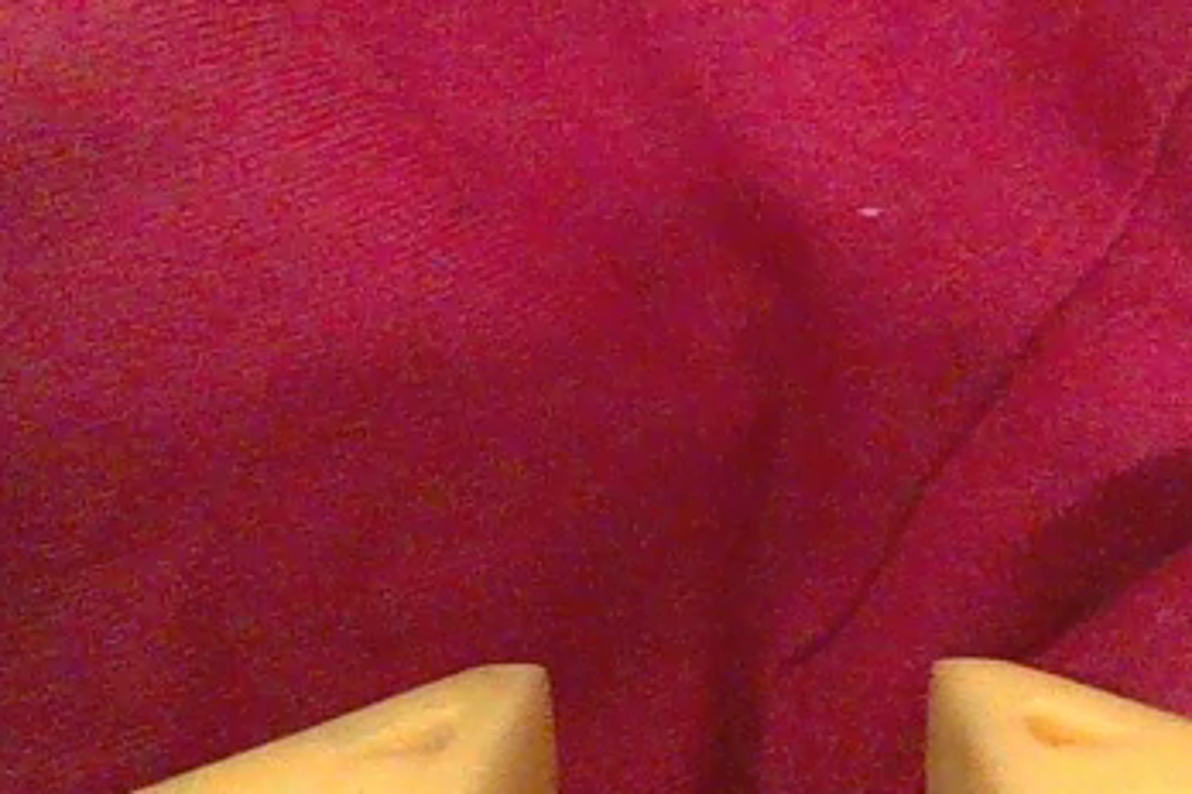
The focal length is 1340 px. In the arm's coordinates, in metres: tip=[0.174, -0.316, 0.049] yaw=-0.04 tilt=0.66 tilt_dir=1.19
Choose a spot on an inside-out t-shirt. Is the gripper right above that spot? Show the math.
Inside-out t-shirt: at (642, 97)
Spot straight below the gripper: (686, 681)
Offset right in the picture ≈ -0.006 m
Offset up in the picture ≈ 0.047 m
Picture right, in the arm's axes = (cos(yaw), sin(yaw)) = (cos(-0.04), sin(-0.04)) = (0.999, -0.040)
Picture up, in the arm's axes = (-sin(yaw), cos(yaw)) = (0.040, 0.999)
Move = offset right * picture right + offset up * picture up = -0.006 * (0.999, -0.040) + 0.047 * (0.040, 0.999) = (-0.004, 0.047) m
New position = tip + move = (0.174, -0.316) + (-0.004, 0.047) = (0.170, -0.269) m
Length of the move = sqrt((-0.004)^2 + 0.047^2) = 0.047 m
Lined up (within 0.02 m)? 0.047 >= 0.02, so no
